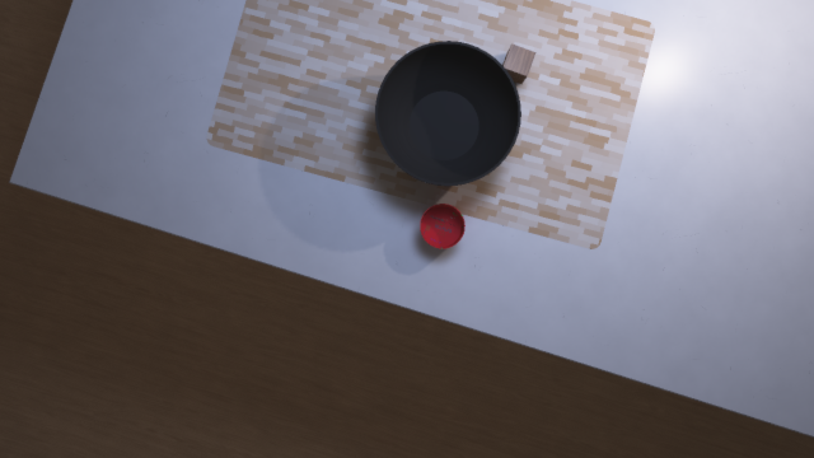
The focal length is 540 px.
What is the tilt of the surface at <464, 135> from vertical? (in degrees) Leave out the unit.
90
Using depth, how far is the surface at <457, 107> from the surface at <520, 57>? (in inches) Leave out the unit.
4.8
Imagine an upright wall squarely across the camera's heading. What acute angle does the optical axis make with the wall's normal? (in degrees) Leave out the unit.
88
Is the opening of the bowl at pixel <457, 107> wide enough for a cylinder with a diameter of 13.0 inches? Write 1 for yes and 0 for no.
0
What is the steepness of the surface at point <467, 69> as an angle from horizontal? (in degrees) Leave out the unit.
56
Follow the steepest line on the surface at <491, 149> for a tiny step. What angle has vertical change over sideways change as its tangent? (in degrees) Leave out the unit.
54
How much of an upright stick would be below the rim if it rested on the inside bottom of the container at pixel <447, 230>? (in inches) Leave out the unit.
1.0
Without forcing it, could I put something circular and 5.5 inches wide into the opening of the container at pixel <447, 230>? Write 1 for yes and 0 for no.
0
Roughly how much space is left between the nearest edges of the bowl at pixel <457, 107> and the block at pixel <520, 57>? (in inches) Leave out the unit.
0.9
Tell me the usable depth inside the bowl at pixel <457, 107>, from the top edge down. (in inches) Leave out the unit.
3.1
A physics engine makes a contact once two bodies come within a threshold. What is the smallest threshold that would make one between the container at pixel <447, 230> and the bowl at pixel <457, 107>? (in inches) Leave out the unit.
1.3
